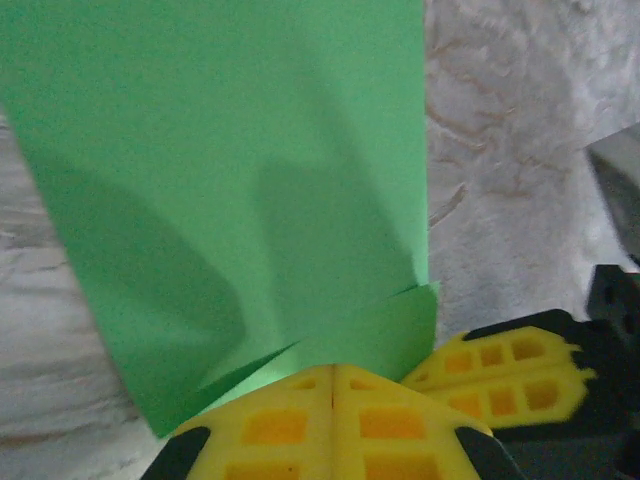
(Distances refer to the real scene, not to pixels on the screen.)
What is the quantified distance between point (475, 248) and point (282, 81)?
111 millimetres

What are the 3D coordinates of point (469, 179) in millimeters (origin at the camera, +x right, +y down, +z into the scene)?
(56, -24, 151)

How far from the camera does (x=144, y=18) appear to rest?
72mm

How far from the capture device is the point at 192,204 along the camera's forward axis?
0.277ft

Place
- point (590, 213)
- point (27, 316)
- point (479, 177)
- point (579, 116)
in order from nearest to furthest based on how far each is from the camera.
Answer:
point (27, 316), point (479, 177), point (579, 116), point (590, 213)

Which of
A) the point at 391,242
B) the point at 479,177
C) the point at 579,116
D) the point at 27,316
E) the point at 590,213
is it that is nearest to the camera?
the point at 27,316

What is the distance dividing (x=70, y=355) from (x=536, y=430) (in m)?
0.116

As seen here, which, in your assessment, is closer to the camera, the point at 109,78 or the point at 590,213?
the point at 109,78

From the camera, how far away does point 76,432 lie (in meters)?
0.079

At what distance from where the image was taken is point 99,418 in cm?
8.2

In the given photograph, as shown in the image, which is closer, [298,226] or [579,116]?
[298,226]

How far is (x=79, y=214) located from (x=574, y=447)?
0.422 ft

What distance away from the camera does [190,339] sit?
91 mm

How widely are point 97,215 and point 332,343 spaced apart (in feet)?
0.244

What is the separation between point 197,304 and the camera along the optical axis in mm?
90

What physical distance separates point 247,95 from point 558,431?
0.116m

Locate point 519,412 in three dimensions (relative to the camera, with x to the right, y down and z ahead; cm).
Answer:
(5.7, 5.0, 11.3)

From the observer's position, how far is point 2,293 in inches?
2.63

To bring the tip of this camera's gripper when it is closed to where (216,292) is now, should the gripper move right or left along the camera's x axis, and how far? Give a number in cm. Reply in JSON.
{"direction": "left", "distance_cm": 2.7}

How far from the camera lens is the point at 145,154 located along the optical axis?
77 millimetres

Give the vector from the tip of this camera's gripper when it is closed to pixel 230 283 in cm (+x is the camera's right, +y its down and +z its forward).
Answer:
(-2.4, -2.5, 0.1)

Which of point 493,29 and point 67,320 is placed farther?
point 493,29

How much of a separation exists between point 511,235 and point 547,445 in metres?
0.103

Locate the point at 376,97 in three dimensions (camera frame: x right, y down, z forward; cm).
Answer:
(1.5, -4.1, 11.2)

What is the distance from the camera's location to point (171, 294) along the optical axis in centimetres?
8.6

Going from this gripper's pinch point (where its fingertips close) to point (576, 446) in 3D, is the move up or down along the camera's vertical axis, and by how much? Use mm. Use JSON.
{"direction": "down", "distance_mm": 19}

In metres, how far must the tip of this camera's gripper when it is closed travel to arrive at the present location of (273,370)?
0.021
